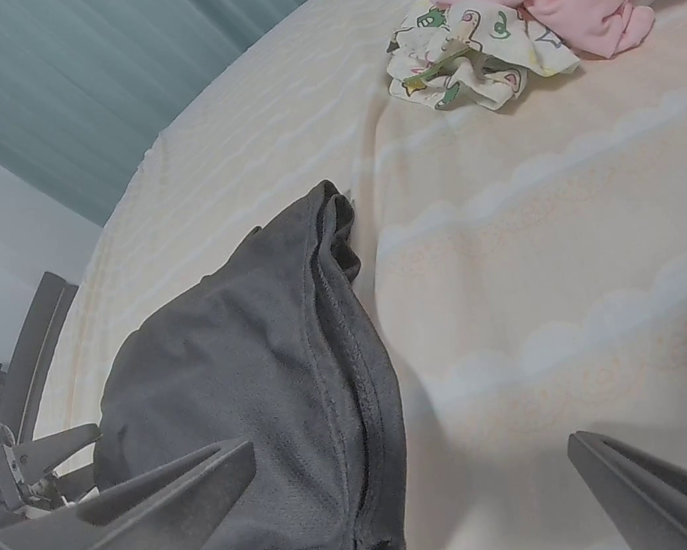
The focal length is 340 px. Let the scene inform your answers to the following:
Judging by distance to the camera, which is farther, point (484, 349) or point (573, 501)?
point (484, 349)

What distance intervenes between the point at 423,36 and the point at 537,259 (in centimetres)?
18.3

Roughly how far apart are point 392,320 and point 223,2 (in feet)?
5.18

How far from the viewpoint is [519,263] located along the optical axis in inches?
5.05

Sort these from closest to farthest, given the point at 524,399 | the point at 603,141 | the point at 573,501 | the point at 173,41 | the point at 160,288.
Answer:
the point at 573,501, the point at 524,399, the point at 603,141, the point at 160,288, the point at 173,41

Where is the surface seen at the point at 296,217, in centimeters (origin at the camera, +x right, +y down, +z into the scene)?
(-2.8, -3.3, 20.1)

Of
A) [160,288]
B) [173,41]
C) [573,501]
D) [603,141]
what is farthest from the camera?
[173,41]

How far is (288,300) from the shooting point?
17.4 cm

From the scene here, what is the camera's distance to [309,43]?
1.726 ft

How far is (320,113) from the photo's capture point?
327 mm

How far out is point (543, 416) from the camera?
9.8 cm

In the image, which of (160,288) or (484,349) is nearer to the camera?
(484,349)

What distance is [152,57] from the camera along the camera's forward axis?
133.1 cm

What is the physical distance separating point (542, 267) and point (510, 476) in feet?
0.26

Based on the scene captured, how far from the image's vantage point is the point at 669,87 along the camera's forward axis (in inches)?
4.31

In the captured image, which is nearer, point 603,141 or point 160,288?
point 603,141

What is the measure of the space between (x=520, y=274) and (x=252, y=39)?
1.60 meters

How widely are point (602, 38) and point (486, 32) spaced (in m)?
0.07

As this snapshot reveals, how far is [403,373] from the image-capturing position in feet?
0.46

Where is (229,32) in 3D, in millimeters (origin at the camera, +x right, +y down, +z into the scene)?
(-513, -1009, 1255)

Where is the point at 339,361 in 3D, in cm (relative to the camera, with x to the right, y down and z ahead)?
(-0.2, 3.5, 13.9)

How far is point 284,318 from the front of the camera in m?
0.17

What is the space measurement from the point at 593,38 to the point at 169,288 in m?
0.44
